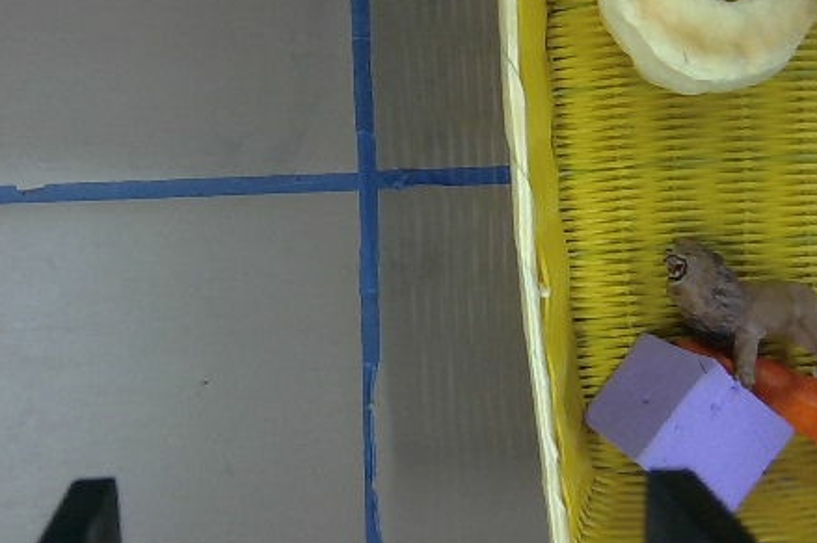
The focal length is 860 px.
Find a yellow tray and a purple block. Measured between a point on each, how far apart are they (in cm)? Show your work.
Yellow tray: pixel (782, 172), depth ≈ 45.6 cm
Purple block: pixel (670, 408), depth ≈ 40.6 cm
Offset across the image ≈ 13.8 cm
Depth offset = 45.6 - 40.6 = 5.0 cm
Total distance = √(offset across the image² + depth offset²) = √(13.8² + 5.0²) = 14.7 cm
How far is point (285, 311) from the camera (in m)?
0.470
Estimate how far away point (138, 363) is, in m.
0.472
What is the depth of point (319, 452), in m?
0.478
